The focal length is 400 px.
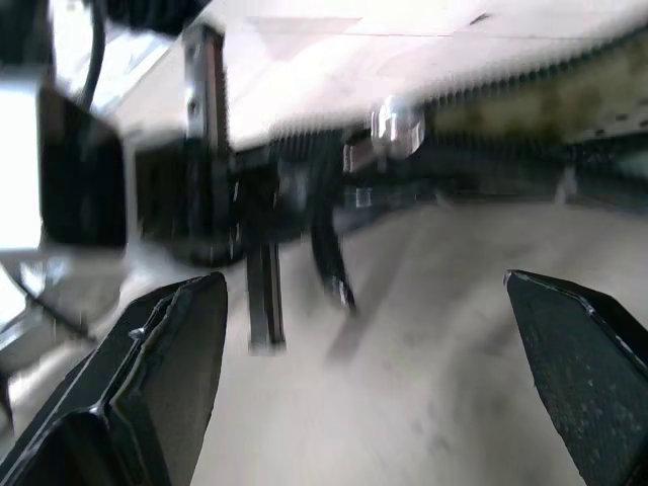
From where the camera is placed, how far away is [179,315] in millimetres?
70

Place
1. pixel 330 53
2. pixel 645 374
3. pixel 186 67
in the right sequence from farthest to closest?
1. pixel 330 53
2. pixel 186 67
3. pixel 645 374

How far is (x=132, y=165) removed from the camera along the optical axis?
0.13 m

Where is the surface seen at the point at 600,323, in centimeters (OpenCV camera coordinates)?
(4.8, 1.4, 6.7)

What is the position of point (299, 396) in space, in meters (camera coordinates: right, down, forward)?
(-0.008, 0.065, 0.169)

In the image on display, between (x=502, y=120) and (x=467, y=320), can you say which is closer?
(x=502, y=120)

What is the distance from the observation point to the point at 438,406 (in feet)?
0.45

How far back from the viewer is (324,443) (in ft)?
0.50

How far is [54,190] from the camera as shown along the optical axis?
0.283ft

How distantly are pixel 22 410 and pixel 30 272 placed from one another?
5.69 inches

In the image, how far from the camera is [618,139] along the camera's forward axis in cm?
12.2

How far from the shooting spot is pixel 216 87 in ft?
0.47

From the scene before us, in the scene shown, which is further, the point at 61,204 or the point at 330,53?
the point at 330,53

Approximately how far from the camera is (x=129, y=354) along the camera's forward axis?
61mm

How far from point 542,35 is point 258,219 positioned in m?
0.20

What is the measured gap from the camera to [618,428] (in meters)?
0.06

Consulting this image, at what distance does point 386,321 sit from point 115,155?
118mm

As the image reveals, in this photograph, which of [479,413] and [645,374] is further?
[479,413]

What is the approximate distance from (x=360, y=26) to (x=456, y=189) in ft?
0.82

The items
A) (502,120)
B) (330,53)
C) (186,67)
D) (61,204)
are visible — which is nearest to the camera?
(61,204)

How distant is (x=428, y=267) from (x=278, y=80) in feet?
0.76

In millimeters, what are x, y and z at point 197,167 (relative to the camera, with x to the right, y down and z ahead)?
(-38, -24, 127)

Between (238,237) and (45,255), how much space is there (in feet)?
0.18
